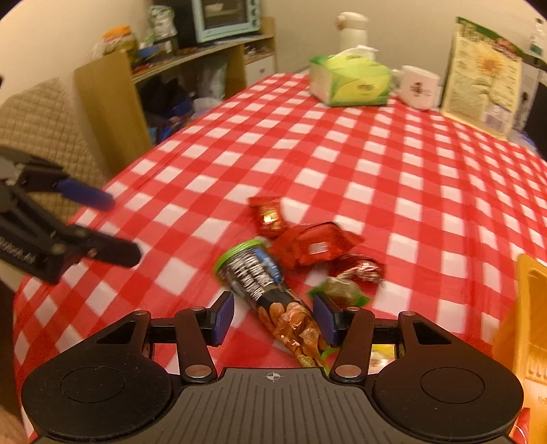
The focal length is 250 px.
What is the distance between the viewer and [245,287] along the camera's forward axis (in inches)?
6.85

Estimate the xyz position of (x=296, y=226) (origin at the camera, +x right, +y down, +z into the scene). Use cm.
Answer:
(1.9, -0.7, 20.4)

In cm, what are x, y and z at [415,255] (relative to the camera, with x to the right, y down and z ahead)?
(12.8, 1.8, 20.5)

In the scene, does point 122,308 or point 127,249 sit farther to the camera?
point 122,308

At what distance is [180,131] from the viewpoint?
383mm

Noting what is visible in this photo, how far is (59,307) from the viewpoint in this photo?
18.0cm

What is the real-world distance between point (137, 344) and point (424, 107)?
0.591 meters

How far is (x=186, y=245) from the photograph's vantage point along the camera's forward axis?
0.729 feet

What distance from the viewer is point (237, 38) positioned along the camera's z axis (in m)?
0.911

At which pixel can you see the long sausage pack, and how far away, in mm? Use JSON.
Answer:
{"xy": [267, 290], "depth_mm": 167}

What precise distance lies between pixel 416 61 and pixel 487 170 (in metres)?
0.937

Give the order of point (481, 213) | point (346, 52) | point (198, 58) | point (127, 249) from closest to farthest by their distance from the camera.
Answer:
point (127, 249), point (481, 213), point (346, 52), point (198, 58)

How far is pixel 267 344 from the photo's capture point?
0.164 meters

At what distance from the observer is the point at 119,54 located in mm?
495

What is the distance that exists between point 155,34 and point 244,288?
1.189 m

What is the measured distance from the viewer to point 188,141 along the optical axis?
0.350 m

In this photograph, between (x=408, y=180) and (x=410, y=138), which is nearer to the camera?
(x=408, y=180)

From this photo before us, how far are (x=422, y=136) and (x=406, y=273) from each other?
28.3 cm
